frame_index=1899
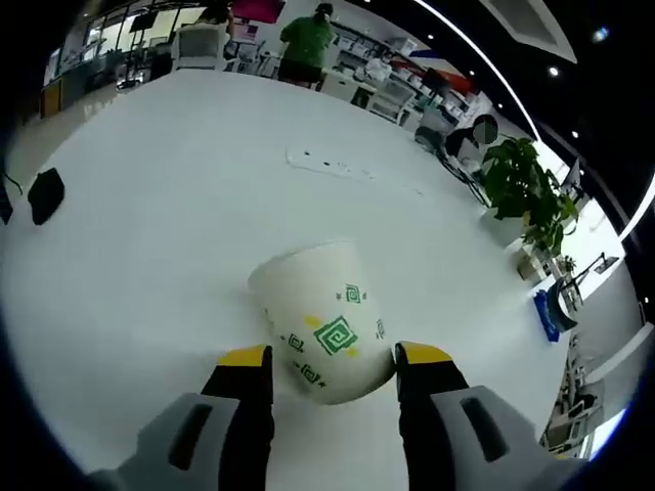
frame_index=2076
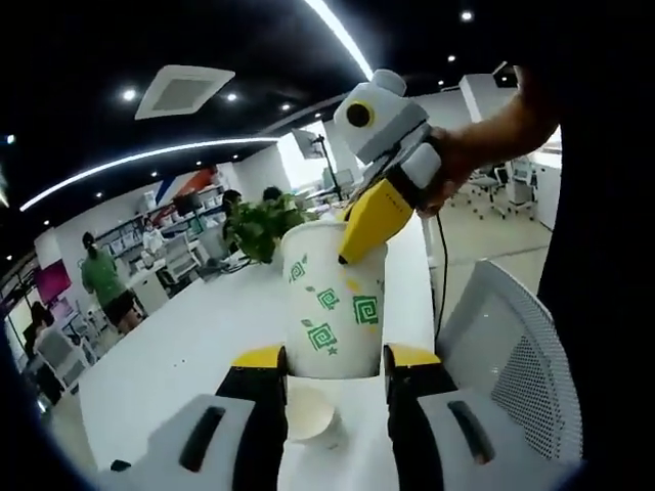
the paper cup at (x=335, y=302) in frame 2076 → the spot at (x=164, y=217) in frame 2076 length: 228.3 in
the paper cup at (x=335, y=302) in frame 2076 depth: 3.7 in
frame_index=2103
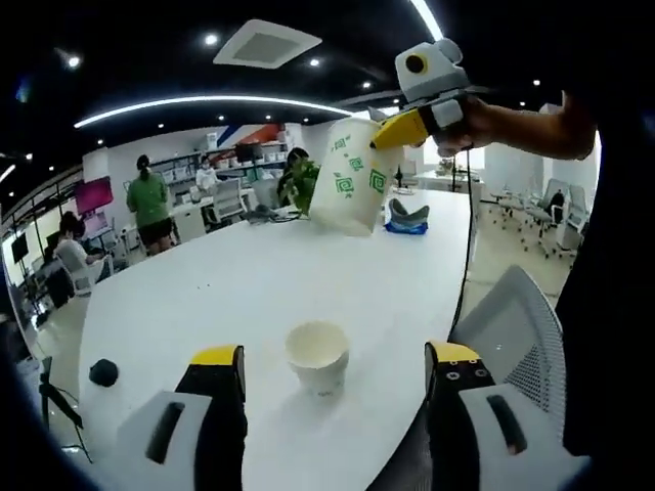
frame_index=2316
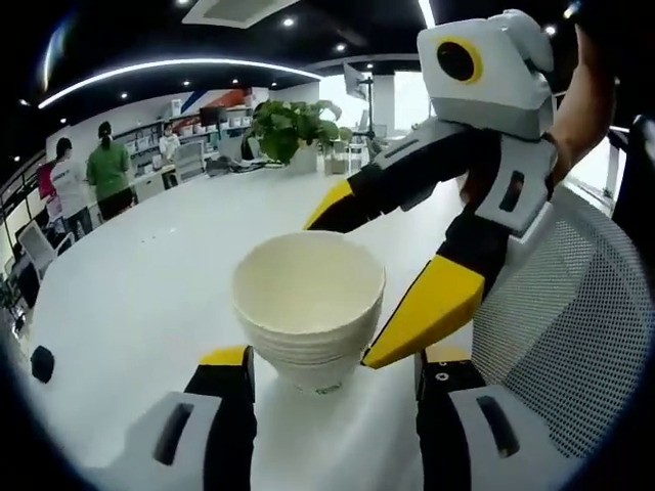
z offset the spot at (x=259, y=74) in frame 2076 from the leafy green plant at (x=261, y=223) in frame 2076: 69.8 in
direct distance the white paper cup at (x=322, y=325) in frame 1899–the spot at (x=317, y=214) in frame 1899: 6.1 in
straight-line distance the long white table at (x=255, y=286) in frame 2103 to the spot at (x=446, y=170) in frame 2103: 164.7 in
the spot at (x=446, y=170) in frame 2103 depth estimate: 141.3 in
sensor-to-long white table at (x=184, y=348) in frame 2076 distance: 19.1 in
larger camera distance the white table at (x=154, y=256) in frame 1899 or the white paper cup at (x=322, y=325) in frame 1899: The white table
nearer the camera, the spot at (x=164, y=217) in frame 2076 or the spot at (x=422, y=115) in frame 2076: The spot at (x=422, y=115) in frame 2076
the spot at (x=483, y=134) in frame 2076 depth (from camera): 6.7 in
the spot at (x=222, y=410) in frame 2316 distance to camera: 2.0 in
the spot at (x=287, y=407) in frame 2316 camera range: 5.1 in
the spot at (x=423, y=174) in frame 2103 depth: 142.9 in
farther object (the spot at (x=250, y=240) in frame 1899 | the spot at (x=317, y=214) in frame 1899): The spot at (x=317, y=214) in frame 1899
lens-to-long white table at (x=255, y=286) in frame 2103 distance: 21.3 in
